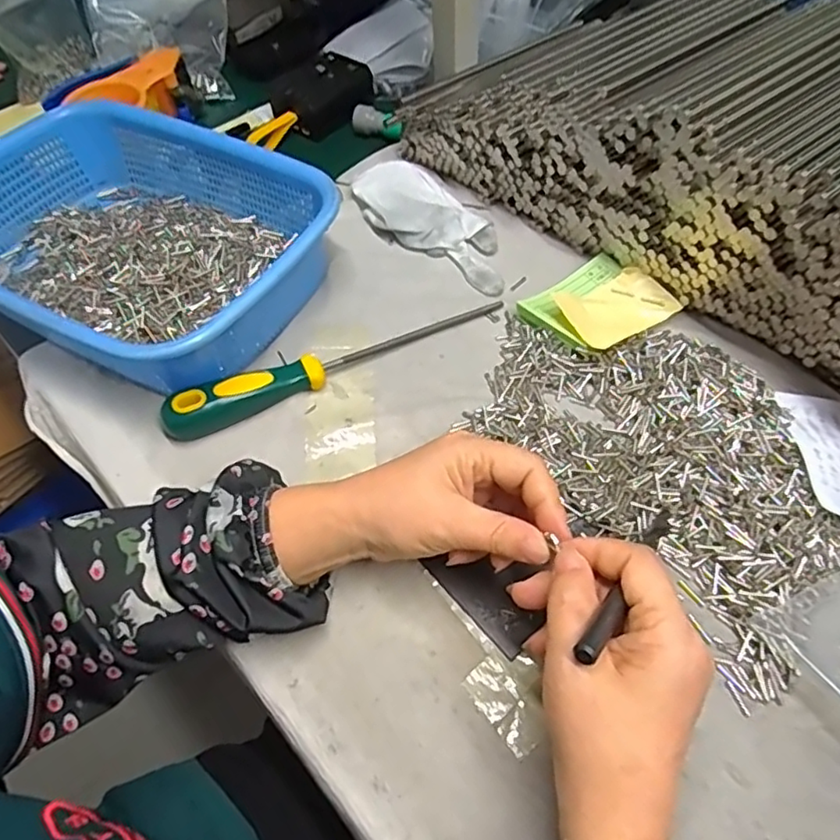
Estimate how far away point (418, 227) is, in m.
0.500
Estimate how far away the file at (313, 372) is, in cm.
42.3
